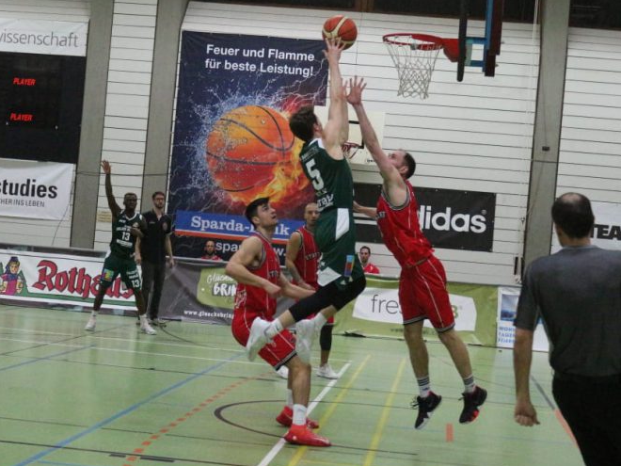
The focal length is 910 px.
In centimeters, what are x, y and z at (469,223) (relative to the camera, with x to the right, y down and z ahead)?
(332, -19, 1898)

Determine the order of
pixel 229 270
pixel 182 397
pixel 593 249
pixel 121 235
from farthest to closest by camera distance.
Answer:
pixel 121 235 → pixel 182 397 → pixel 229 270 → pixel 593 249

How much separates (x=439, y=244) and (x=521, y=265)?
1735mm

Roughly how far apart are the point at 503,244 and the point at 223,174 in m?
6.06

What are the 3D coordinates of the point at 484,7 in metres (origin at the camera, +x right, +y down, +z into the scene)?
(3.66, -4.76, 19.32)

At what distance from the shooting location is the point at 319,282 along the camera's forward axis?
6.58 m

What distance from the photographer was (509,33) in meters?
19.3

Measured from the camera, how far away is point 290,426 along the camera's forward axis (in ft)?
23.4

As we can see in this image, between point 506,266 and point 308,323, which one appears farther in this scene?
point 506,266

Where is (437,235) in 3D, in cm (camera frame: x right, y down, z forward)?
(263, 6, 1895)

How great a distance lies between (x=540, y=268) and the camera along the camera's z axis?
405 centimetres

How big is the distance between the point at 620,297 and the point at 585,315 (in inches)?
6.4

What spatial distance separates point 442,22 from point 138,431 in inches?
587

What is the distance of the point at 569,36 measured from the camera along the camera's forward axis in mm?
19361

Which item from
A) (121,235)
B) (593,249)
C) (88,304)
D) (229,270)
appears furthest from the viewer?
(88,304)

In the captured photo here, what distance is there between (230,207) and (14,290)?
469 centimetres

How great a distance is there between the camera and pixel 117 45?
19.8 m

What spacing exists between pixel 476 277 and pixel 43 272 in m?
8.73

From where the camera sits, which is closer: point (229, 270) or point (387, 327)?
point (229, 270)

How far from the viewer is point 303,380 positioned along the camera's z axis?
659 cm

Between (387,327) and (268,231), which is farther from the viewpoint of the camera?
(387,327)

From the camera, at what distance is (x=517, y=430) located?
7.92 m

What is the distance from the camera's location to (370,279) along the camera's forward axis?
1655cm
